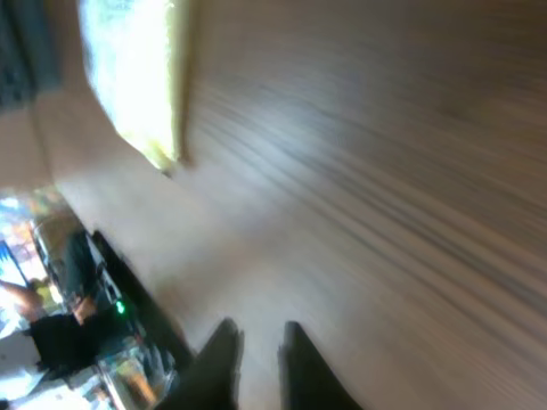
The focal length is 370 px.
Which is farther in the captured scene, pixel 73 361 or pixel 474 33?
pixel 73 361

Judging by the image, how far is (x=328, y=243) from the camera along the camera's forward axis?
0.181m

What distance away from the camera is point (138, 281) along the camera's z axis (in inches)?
21.61

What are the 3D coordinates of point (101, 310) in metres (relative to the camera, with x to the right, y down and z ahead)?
(-0.247, 0.152, 0.521)

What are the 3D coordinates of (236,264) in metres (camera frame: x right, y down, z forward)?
(-0.027, 0.043, 0.267)

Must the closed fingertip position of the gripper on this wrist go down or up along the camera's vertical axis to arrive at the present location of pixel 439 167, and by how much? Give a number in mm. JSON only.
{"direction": "up", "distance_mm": 47}

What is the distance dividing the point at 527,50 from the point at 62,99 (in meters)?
0.563

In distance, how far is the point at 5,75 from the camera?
0.429 meters

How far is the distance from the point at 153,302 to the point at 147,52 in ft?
1.277

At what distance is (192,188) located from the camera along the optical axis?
0.280 metres

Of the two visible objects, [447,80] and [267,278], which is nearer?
[447,80]

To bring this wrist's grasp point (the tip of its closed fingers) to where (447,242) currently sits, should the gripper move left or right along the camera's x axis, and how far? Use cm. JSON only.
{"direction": "right", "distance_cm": 6.5}

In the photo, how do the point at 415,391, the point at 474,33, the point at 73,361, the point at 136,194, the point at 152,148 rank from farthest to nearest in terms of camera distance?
1. the point at 73,361
2. the point at 136,194
3. the point at 152,148
4. the point at 415,391
5. the point at 474,33

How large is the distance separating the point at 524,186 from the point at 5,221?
9.439ft

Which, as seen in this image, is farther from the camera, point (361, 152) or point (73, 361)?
point (73, 361)

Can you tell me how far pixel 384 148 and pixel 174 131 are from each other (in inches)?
6.57

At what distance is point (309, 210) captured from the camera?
183 mm

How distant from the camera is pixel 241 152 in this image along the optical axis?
0.211 metres

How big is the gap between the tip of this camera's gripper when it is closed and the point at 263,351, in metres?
0.207

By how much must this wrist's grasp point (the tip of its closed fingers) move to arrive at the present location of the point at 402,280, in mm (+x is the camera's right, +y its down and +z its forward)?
(57, -4, 59)

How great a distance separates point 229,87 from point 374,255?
0.114 m

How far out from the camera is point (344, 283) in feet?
0.599

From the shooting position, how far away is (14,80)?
438mm

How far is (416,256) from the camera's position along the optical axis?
144 millimetres

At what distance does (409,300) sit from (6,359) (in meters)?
0.456

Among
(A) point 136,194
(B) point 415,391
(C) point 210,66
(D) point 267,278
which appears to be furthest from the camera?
(A) point 136,194

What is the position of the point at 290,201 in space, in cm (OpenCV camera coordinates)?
(0.8, -0.2, 19.2)
